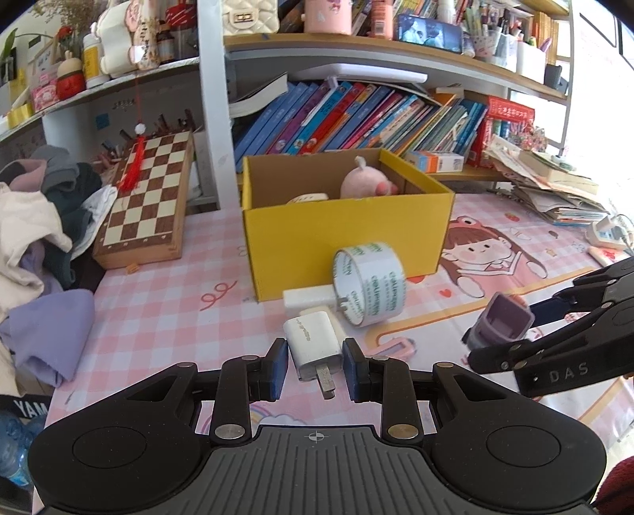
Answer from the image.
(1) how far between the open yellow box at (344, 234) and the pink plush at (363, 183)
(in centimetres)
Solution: The distance is about 11.9cm.
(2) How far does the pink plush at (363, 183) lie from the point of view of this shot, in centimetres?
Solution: Roughly 38.9cm.
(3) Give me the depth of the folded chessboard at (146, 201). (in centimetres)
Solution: It's about 40.9cm away.
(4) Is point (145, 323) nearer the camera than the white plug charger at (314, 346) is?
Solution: Nope
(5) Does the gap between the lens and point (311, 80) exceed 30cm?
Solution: Yep
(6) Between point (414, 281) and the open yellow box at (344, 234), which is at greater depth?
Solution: Point (414, 281), by depth.
